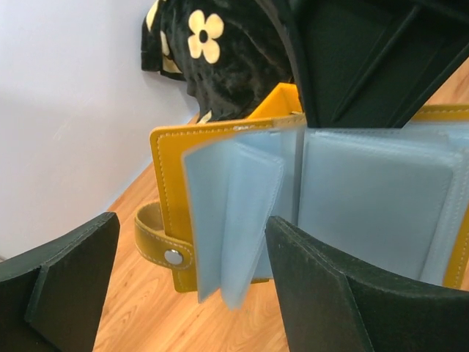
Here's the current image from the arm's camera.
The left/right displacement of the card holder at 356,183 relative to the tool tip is 0.068 meters to the right.
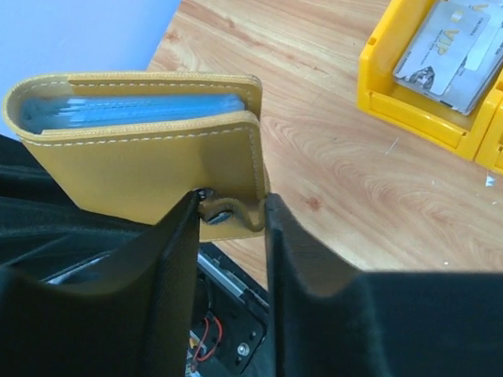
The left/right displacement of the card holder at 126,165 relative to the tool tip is 0.032 meters to the left.
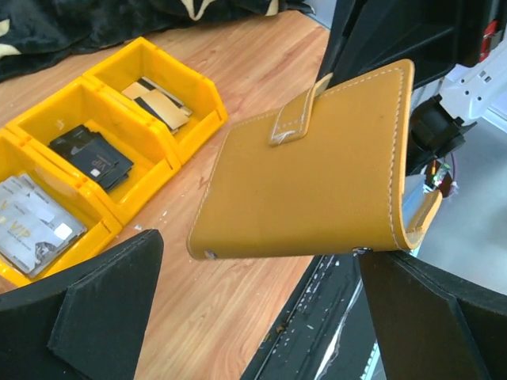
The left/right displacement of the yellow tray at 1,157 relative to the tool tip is 0.321 meters to the left.
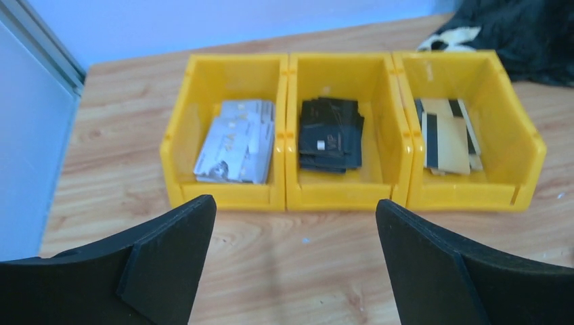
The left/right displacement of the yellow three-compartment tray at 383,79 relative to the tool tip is 0.103 meters to the right.
